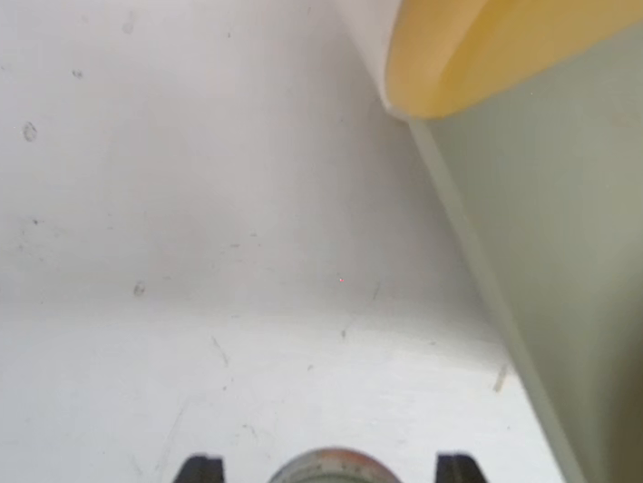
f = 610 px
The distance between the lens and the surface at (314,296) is 20.0 cm.
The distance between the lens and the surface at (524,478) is 20.0 cm.
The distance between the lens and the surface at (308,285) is 20.0 cm.
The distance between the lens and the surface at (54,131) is 20.0 cm.
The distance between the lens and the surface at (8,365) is 19.6 cm.
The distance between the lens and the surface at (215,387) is 19.7 cm.
